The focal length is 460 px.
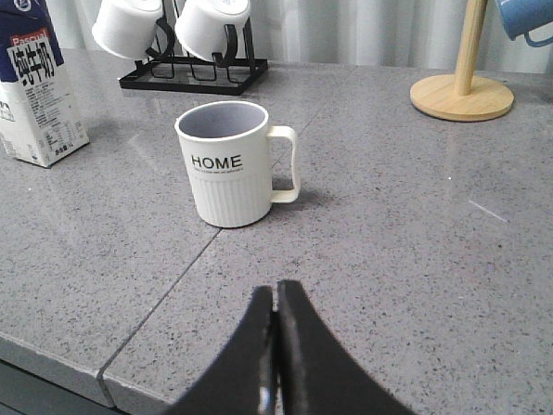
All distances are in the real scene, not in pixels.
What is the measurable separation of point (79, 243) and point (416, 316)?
0.996ft

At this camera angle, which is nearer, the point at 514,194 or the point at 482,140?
the point at 514,194

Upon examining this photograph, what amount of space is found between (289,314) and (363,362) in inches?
9.10

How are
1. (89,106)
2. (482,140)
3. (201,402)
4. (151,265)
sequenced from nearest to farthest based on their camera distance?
1. (201,402)
2. (151,265)
3. (482,140)
4. (89,106)

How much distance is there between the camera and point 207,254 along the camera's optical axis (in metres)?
0.40

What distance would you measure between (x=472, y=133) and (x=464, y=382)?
34.0 cm

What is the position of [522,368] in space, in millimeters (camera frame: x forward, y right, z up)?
(295, 155, -101)

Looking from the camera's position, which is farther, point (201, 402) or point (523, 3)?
point (523, 3)

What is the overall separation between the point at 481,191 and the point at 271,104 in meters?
0.32

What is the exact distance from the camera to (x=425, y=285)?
14.01 inches

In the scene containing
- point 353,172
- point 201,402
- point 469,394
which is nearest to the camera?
point 201,402

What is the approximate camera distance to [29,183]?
52.5 cm

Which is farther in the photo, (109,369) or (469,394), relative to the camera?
(109,369)

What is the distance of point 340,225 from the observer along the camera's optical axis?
42.3 cm

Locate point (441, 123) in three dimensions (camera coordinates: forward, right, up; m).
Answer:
(0.569, 0.204, 0.104)

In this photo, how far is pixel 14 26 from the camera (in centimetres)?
46.9

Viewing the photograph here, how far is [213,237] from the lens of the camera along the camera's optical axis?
1.384ft

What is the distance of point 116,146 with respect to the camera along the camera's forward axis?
58.5 centimetres

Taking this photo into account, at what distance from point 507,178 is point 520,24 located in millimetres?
186

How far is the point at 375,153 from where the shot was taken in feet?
1.71

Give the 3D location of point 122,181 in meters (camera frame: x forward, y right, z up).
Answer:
(0.514, -0.173, 0.029)

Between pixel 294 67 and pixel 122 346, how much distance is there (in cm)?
57.4

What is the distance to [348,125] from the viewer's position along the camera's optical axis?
583 mm
